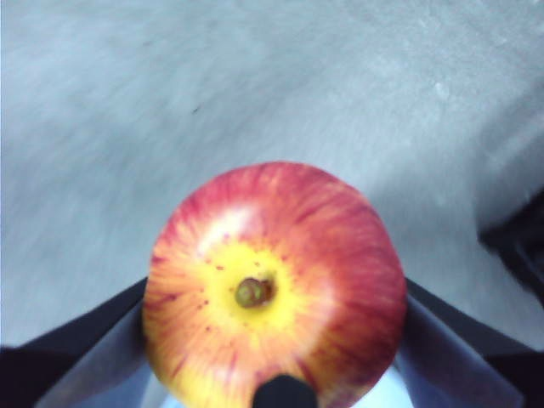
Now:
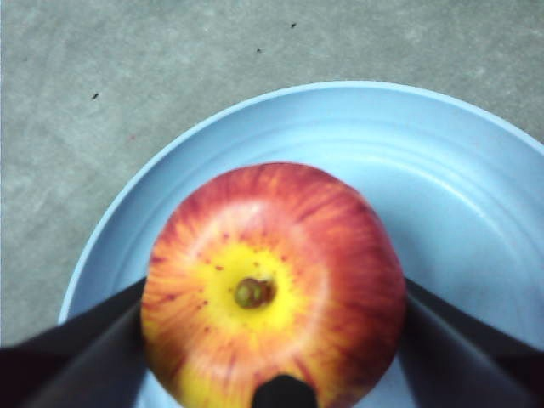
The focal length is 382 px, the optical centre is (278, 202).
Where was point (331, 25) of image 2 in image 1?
hidden
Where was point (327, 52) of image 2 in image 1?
hidden
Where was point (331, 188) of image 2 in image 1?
moved
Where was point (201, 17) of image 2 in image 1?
hidden
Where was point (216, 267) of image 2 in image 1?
moved
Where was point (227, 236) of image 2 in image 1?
moved
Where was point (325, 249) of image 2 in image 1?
moved
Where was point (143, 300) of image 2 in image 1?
on the gripper
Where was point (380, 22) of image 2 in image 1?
hidden
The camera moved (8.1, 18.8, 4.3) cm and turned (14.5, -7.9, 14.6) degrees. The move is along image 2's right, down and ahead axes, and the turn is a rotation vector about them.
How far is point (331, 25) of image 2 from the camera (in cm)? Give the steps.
In image 1: hidden, so can't triangulate
Depth by eye ≈ 21.4 cm
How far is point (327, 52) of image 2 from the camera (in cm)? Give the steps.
In image 1: hidden, so can't triangulate
Depth by eye ≈ 20.7 cm
